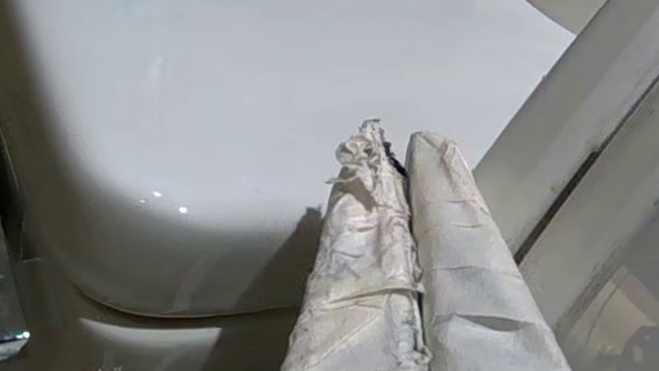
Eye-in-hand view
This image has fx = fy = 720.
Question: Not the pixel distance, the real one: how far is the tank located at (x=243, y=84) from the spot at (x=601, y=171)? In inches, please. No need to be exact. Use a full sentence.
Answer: Going straight from the tank located at (x=243, y=84) to the spot at (x=601, y=171) covers 3 inches.

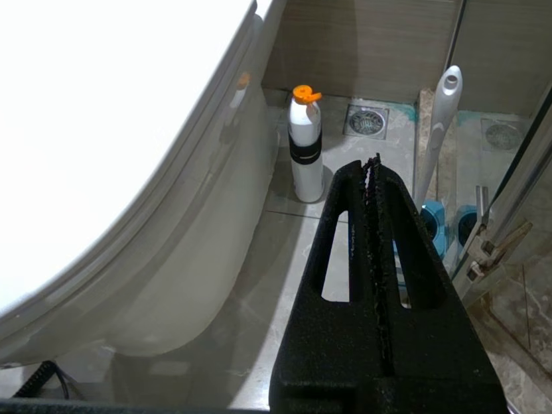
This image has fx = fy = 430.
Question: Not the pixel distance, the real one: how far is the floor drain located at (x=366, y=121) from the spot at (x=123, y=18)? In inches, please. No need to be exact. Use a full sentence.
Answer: Going straight from the floor drain located at (x=366, y=121) to the spot at (x=123, y=18) covers 23 inches.

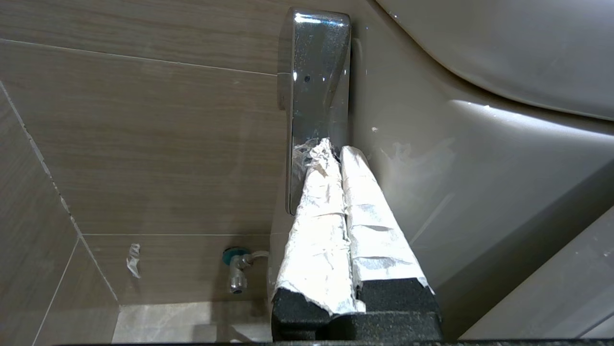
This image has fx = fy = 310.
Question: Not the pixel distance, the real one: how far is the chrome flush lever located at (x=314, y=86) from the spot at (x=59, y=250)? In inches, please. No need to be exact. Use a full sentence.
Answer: Going straight from the chrome flush lever located at (x=314, y=86) to the spot at (x=59, y=250) covers 21 inches.

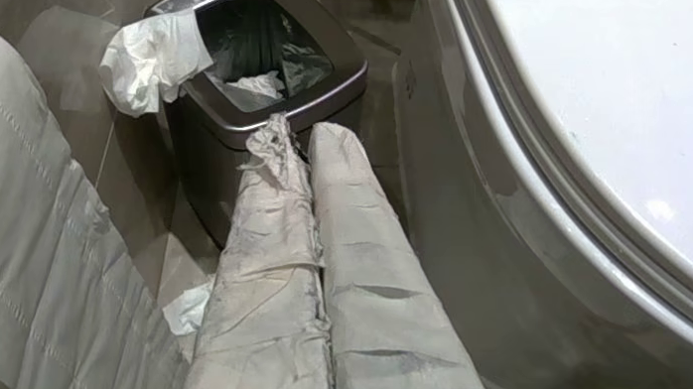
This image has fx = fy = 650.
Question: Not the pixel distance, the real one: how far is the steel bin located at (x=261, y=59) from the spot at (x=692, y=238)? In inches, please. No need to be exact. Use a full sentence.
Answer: Going straight from the steel bin located at (x=261, y=59) to the spot at (x=692, y=238) covers 21 inches.

